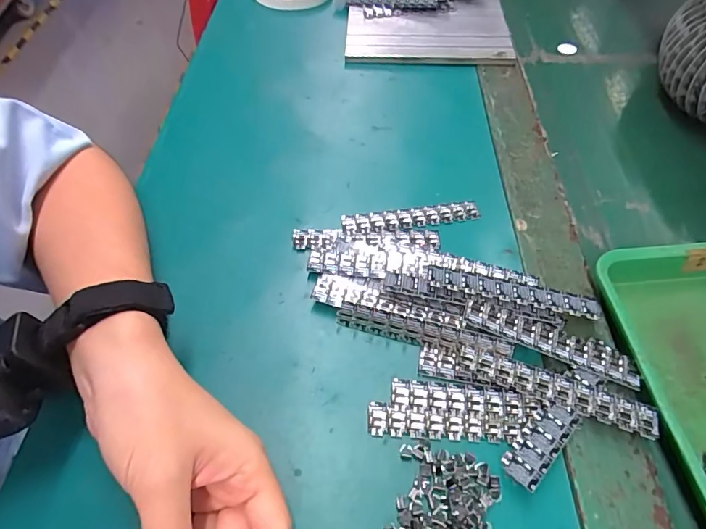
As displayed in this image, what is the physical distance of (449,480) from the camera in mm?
239

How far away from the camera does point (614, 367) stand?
26.9cm

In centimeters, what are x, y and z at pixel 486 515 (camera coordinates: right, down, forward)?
(6.8, 12.9, 23.0)

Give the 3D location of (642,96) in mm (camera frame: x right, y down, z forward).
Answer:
(293, -170, 454)

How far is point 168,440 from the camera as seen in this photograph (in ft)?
0.626

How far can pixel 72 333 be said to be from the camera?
0.721 feet

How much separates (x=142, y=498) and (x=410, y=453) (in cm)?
13.5

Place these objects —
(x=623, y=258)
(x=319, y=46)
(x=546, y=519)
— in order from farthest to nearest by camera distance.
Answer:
(x=319, y=46), (x=623, y=258), (x=546, y=519)

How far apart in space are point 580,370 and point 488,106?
10.68 inches

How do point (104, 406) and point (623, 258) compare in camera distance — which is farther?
point (623, 258)

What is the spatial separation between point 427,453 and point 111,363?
167mm

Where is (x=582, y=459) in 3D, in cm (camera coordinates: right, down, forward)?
(12.7, 10.7, 24.8)

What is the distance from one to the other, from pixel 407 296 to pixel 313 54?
1.080ft

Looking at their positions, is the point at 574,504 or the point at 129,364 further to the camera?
the point at 574,504

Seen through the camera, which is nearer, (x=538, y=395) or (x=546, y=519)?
(x=546, y=519)

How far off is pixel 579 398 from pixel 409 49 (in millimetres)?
393

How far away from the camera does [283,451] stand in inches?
9.89

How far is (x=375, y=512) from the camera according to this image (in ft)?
0.766

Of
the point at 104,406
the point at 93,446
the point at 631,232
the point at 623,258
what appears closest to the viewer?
the point at 104,406

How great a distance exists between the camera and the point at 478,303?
277 millimetres

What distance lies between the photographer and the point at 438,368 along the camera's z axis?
278 mm

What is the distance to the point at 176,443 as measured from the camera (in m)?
0.192

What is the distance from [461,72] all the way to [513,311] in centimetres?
30.0
